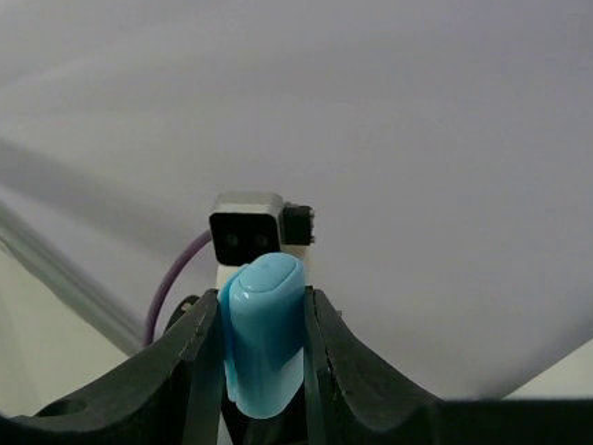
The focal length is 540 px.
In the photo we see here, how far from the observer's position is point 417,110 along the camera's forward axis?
60.7 cm

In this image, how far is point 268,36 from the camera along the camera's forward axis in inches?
23.34

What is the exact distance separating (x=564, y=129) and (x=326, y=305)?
543mm

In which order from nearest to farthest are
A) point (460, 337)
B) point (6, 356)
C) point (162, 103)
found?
point (162, 103) → point (460, 337) → point (6, 356)

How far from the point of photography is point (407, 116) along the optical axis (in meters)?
0.612

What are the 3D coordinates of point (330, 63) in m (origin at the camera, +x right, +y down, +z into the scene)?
(0.036, -0.172, 0.593)

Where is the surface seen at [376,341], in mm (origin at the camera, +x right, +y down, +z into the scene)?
(108, 160, 732)

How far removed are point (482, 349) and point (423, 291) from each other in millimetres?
111

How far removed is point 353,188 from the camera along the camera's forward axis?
66.0 cm

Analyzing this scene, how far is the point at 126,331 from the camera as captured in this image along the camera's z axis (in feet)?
2.542

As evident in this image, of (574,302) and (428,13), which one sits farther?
(574,302)

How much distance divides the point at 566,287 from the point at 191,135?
482mm

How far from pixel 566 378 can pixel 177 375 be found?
628 millimetres

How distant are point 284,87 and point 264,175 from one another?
0.107 m

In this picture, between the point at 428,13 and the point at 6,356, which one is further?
the point at 6,356

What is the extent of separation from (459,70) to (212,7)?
27.5 centimetres

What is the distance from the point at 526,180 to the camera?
61.0 cm

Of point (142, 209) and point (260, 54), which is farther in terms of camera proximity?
point (142, 209)

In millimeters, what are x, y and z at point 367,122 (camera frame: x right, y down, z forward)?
(80, -114, 625)

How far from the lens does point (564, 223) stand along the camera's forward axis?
61.7cm

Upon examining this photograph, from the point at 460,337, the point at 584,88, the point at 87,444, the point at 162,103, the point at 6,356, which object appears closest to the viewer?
the point at 87,444

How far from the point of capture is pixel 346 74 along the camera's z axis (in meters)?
0.598

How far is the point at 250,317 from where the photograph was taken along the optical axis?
0.128 metres
